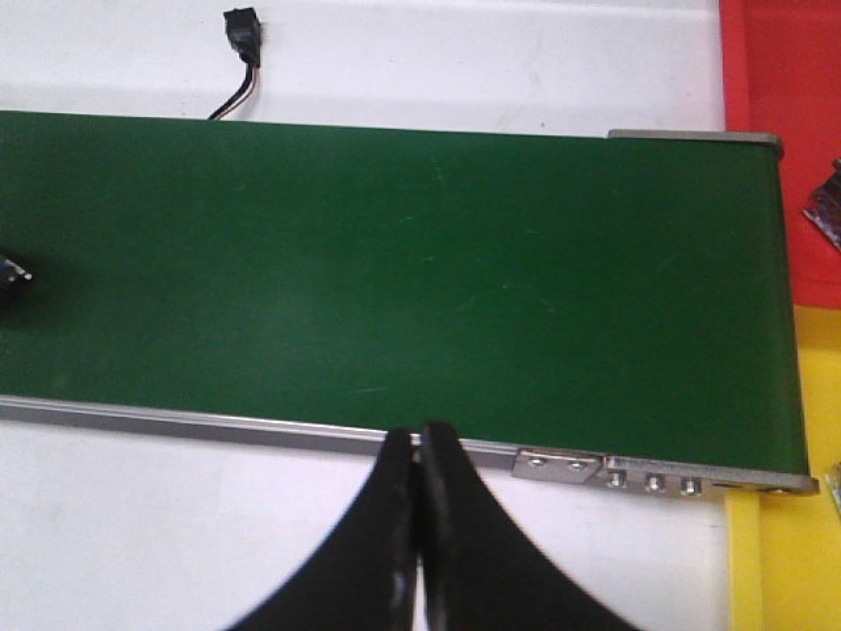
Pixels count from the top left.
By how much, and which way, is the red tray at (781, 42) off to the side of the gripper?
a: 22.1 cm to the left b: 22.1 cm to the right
b
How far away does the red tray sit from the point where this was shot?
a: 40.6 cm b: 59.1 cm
a
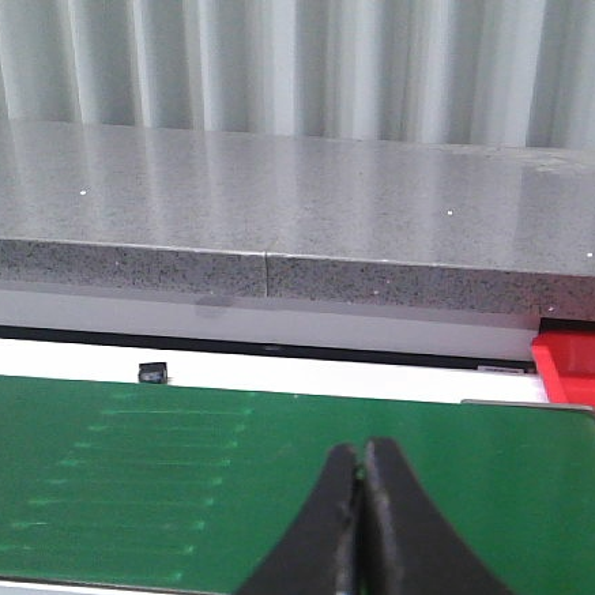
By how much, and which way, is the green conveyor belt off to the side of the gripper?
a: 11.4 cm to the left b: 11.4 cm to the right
a
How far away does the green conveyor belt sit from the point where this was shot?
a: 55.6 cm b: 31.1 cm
b
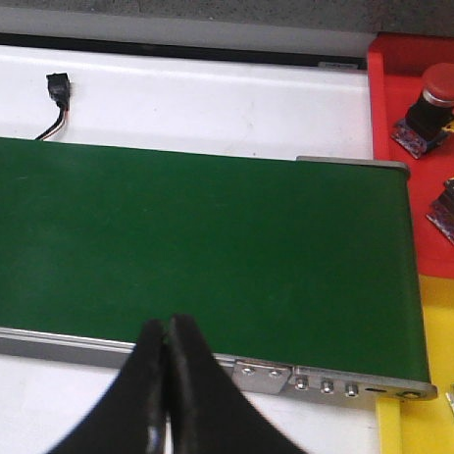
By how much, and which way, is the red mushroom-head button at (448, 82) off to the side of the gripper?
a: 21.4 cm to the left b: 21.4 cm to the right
b
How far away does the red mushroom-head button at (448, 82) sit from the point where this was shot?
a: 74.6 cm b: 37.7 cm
b
